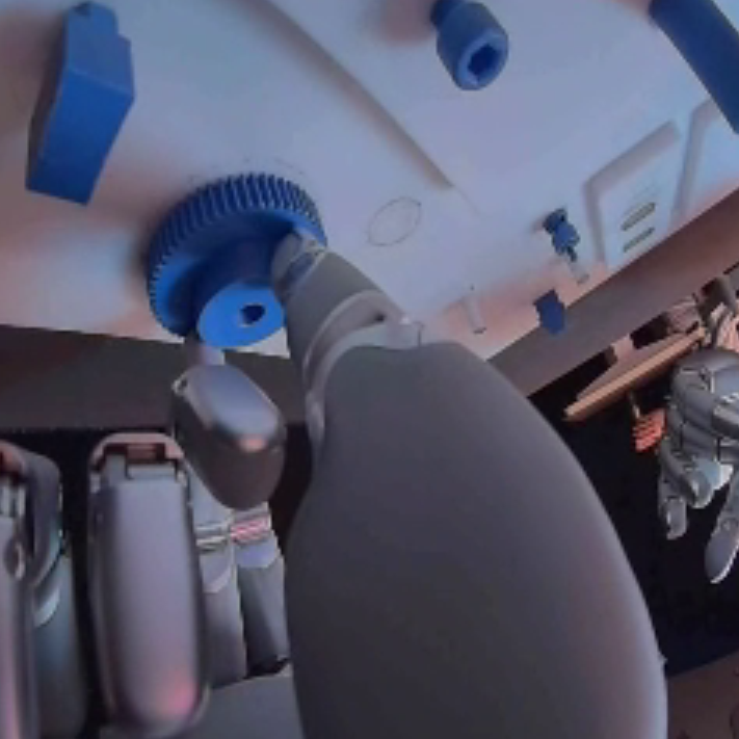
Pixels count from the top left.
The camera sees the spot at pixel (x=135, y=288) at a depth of 5 in.
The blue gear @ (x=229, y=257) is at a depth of 5 in.
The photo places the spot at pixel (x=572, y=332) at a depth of 18 in.
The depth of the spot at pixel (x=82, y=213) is 4 in.
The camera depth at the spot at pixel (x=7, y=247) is 3 in.
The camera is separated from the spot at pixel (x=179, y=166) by 4 in.
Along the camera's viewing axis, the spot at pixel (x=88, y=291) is 5 in out.
